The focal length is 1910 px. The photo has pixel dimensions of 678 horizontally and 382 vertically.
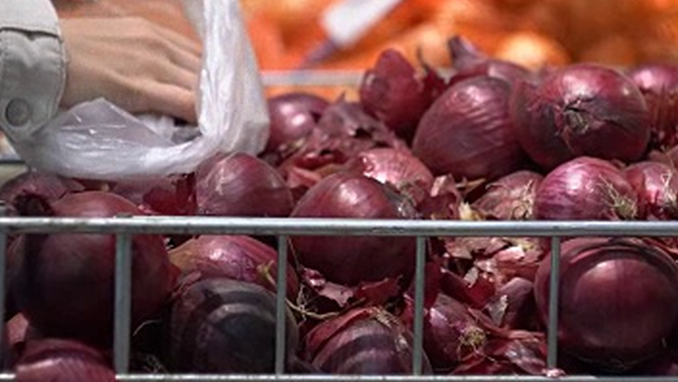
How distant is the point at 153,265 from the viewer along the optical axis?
1.09 metres

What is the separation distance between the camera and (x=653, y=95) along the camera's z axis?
1.45m

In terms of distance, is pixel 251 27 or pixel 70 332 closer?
pixel 70 332

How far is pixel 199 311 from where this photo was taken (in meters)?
1.10

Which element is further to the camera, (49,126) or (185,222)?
(49,126)

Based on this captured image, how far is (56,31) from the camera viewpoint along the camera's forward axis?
118cm

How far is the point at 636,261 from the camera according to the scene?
1121mm

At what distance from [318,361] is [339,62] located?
5.20 feet

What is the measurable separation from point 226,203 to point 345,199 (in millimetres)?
83

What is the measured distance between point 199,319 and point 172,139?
9.7 inches

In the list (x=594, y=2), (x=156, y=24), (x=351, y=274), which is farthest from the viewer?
(x=594, y=2)

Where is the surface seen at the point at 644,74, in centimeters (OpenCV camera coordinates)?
(27, -10, 169)

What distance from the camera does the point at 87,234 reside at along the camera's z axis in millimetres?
1061

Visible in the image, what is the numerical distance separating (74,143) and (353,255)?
0.20 metres

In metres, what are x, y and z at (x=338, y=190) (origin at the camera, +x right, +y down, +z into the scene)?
(0.00, 0.00, 1.25)

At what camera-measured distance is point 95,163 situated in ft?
4.13

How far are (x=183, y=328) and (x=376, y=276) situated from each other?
153 mm

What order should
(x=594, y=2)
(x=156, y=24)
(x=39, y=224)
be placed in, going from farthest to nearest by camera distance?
(x=594, y=2), (x=156, y=24), (x=39, y=224)

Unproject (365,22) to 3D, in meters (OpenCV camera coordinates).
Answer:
(0.03, -0.23, 2.56)

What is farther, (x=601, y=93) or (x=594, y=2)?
(x=594, y=2)

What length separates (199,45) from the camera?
4.65 feet

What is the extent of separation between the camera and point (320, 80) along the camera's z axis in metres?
1.96

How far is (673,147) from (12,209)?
1.64ft
